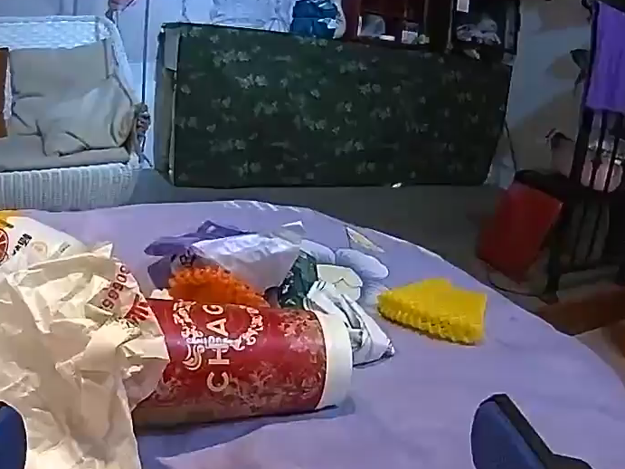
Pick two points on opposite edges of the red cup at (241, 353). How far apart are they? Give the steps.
True span: about 6.9 cm
Opposite edges: (241, 304), (243, 419)
Span in the image = sqrt((243 - 241)^2 + (419 - 304)^2) = 115 px
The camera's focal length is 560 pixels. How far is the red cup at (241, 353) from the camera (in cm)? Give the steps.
Distance = focal length * true span / span in the image = 560 * 6.9 / 115 = 33.6 cm
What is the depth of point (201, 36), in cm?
231.8
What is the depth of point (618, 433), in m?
0.317
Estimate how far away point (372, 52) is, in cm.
258.9
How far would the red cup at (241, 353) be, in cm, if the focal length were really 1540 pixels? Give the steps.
Distance = focal length * true span / span in the image = 1540 * 6.9 / 115 = 92.4 cm
